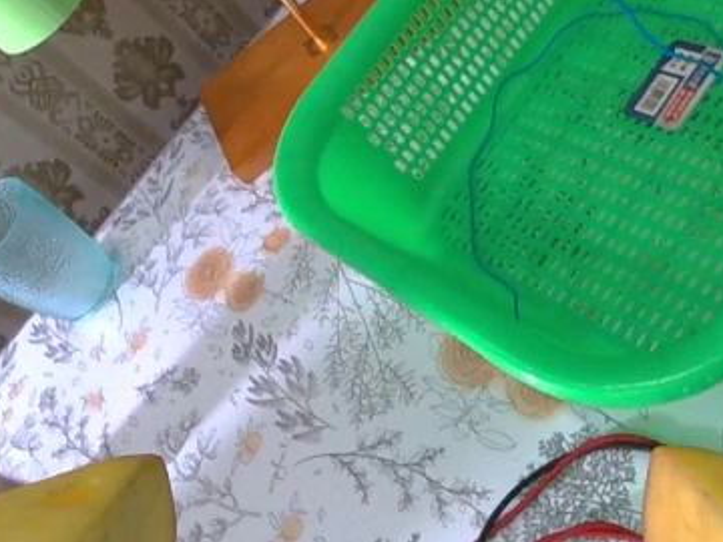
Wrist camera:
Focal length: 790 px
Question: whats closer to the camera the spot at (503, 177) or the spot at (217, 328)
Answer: spot at (503, 177)

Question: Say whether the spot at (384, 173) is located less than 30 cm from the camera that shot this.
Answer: No

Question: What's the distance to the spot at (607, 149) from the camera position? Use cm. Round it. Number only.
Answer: 41

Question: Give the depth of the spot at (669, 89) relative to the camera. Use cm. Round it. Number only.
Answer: 41

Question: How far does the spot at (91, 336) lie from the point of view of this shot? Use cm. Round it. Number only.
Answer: 58

